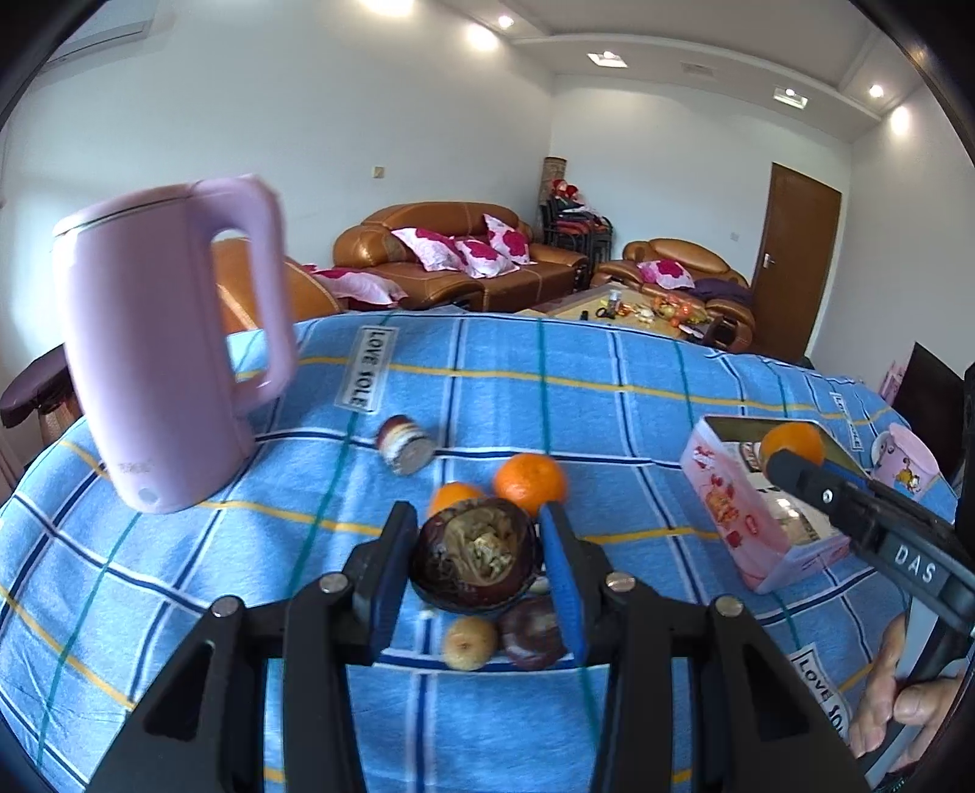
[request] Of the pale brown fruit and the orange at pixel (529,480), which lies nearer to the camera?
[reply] The pale brown fruit
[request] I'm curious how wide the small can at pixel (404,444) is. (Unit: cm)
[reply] 3 cm
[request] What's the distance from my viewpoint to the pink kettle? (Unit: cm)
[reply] 17 cm
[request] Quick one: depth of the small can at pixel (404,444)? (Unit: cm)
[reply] 24 cm
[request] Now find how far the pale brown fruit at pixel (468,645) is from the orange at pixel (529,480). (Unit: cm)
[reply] 11 cm
